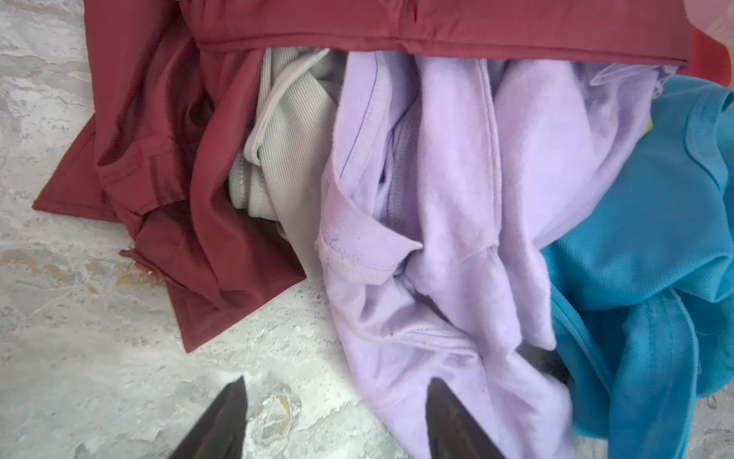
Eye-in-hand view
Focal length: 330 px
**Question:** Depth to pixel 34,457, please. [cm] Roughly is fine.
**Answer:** About 13cm from the camera.

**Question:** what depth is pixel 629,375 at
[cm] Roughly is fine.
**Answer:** It's about 21cm away.

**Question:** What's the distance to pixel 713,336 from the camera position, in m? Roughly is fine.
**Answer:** I'd estimate 0.23m.

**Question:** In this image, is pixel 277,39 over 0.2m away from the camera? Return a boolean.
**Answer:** False

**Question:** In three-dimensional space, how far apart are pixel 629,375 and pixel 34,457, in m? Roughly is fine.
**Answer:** I'd say 0.30m.

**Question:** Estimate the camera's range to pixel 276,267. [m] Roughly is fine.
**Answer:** Its depth is about 0.17m.

